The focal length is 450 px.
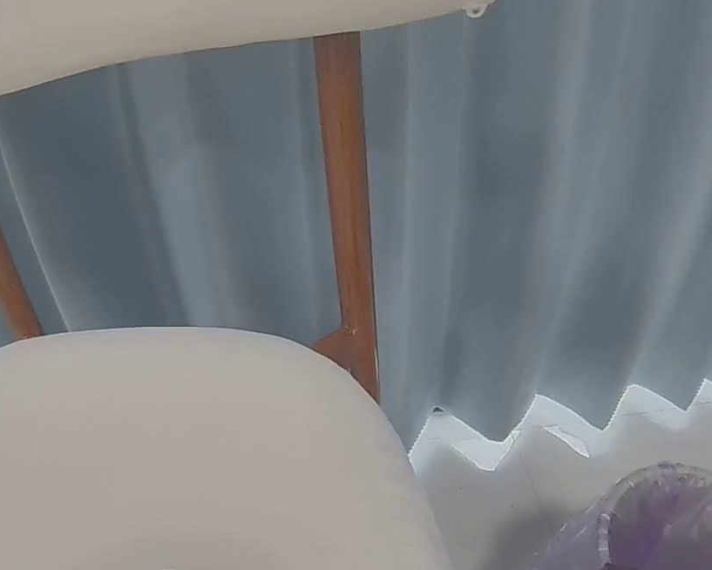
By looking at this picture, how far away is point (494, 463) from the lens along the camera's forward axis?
2.291 feet

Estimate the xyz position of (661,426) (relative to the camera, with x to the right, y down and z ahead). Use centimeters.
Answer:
(60.0, 26.2, 74.5)

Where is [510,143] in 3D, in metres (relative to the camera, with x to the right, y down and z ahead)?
(0.177, -0.168, 0.505)

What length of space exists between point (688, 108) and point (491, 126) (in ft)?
0.884

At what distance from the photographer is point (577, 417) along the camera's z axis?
0.783 metres

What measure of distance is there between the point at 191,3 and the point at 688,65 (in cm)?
56.0

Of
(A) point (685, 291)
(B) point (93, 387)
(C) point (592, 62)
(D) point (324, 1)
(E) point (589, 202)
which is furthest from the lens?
(A) point (685, 291)

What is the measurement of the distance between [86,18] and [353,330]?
11.16 inches

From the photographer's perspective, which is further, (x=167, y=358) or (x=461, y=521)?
(x=461, y=521)

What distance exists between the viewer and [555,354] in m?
0.723

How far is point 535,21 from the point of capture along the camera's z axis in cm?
42.3

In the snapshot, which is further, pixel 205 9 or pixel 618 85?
pixel 618 85

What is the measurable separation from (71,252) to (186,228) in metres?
0.137

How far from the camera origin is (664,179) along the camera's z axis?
55.5 cm

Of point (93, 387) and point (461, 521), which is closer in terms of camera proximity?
point (93, 387)

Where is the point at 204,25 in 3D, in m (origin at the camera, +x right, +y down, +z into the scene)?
(-0.088, -0.152, 0.243)

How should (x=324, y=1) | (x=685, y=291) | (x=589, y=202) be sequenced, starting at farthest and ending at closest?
(x=685, y=291), (x=589, y=202), (x=324, y=1)

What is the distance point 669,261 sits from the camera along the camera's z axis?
1.906 feet

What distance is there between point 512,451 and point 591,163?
1.588ft

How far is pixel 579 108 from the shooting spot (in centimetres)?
46.9

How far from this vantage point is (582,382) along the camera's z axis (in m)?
0.713

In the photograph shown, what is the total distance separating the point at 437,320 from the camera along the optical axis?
2.119 feet

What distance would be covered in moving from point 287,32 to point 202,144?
245mm
